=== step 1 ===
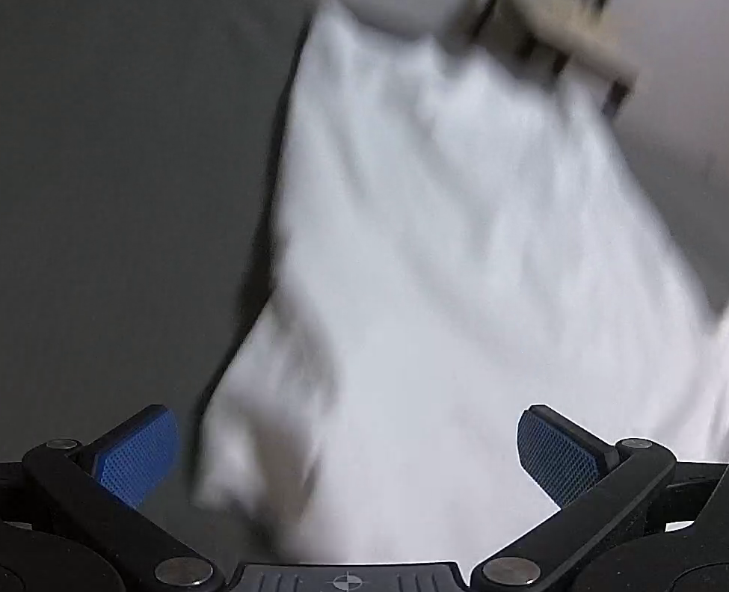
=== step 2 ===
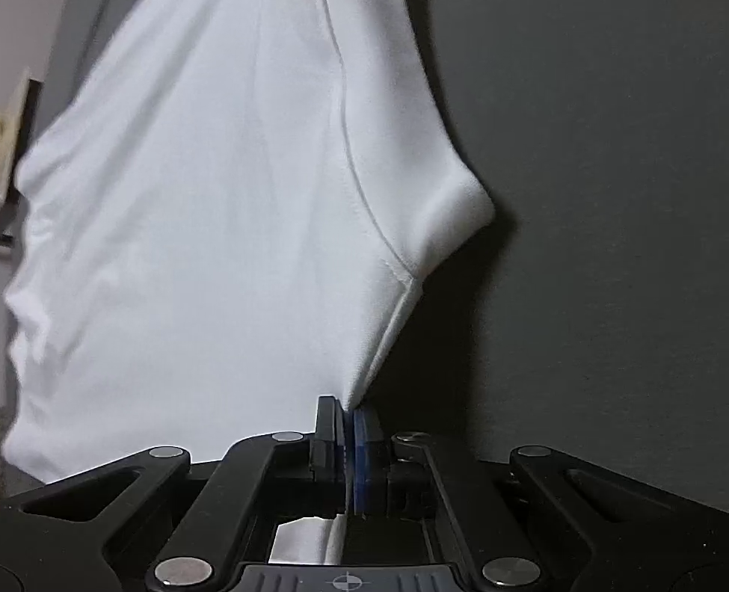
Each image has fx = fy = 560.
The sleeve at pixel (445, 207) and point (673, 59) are 0.091m apart.
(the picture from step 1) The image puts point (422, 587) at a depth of 0.063m.
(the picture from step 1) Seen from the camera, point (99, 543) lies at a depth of 0.070m.
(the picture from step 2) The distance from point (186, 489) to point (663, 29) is 0.188m.
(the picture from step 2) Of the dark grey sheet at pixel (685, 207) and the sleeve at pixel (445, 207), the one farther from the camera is the sleeve.
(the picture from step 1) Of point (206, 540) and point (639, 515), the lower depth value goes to point (639, 515).
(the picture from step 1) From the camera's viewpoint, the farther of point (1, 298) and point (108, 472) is point (1, 298).
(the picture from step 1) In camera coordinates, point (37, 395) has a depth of 0.191m.
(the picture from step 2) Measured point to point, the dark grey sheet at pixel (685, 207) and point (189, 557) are 0.155m apart.
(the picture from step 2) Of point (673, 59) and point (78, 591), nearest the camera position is point (78, 591).
